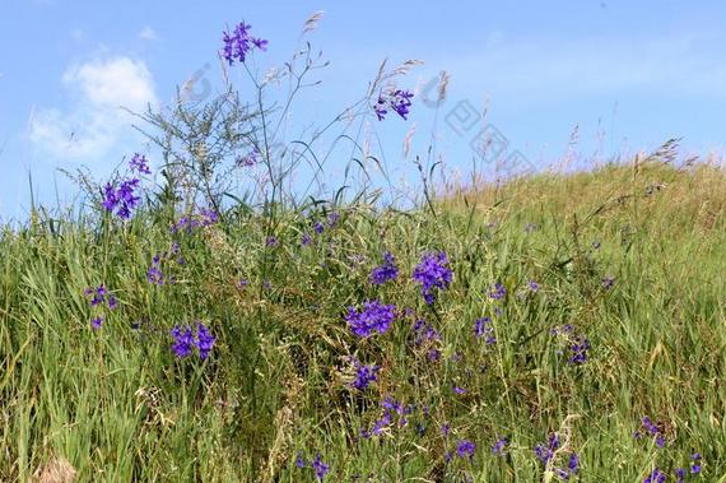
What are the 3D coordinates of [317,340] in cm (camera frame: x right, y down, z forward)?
(-18, 39, 325)

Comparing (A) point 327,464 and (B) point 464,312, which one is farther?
(B) point 464,312

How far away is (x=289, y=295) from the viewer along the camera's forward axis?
334 centimetres

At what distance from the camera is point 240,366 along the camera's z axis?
2819mm

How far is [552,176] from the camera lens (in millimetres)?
9657

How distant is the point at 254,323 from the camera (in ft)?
9.34

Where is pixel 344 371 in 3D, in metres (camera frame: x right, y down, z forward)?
(-0.06, 0.40, 2.56)

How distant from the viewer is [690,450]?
9.09ft

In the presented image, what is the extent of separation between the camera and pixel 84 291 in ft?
10.9

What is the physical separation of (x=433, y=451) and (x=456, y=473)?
0.79ft

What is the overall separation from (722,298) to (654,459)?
1.74m

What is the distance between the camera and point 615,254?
5367 mm

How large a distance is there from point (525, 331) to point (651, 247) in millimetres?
2028

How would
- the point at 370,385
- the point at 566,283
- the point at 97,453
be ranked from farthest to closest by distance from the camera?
the point at 566,283
the point at 370,385
the point at 97,453

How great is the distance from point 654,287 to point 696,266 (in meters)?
0.95

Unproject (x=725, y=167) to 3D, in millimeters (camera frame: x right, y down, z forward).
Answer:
(4019, -819, 9306)

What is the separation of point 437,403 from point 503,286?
0.95 meters

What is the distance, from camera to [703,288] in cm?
401

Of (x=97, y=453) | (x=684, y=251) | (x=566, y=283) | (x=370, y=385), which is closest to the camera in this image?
(x=97, y=453)

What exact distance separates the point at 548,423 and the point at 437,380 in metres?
0.59

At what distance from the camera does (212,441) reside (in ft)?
8.48

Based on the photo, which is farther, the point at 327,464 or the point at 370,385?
the point at 370,385

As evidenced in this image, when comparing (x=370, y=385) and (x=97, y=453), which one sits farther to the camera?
(x=370, y=385)
